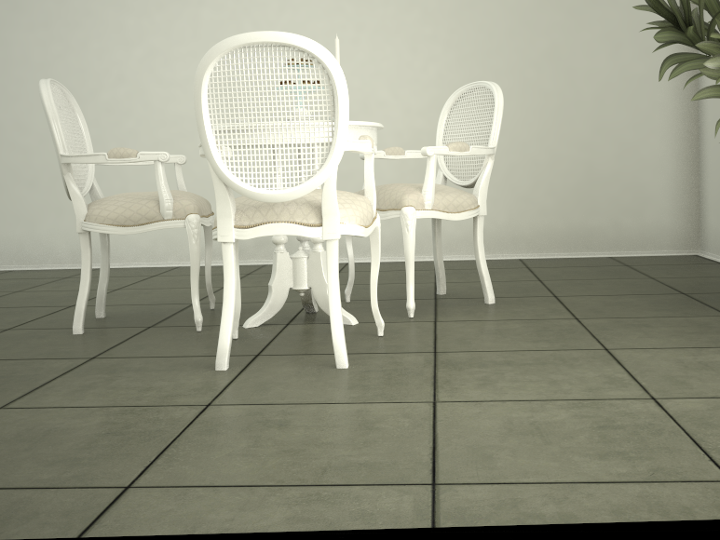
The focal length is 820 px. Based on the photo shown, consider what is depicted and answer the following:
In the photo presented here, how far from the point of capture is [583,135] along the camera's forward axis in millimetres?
5589

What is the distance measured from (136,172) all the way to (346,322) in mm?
3058

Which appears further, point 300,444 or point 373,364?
point 373,364

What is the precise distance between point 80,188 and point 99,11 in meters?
2.73

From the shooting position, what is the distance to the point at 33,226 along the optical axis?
6.03 meters

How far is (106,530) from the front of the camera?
5.01ft

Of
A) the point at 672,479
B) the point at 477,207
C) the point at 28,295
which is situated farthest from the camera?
the point at 28,295

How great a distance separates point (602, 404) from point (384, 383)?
640 millimetres

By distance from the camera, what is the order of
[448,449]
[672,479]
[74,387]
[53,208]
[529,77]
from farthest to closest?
[53,208], [529,77], [74,387], [448,449], [672,479]

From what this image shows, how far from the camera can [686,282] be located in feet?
14.1

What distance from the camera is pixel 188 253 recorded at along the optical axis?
595cm

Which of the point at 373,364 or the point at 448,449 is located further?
the point at 373,364

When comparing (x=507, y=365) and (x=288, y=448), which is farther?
(x=507, y=365)

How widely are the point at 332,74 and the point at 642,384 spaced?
4.23ft

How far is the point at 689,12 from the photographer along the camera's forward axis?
3208 millimetres

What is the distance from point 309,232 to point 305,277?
85cm

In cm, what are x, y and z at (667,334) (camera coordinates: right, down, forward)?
(113, 24, 300)

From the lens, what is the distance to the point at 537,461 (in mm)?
1768

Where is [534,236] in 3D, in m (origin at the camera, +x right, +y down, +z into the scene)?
(1.22, -0.24, 5.71)

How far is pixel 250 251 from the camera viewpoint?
590 centimetres

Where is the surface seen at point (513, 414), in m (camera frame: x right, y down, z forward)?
(0.39, 0.37, 2.10)

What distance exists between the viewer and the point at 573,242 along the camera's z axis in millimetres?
5684

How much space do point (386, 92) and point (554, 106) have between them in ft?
3.87
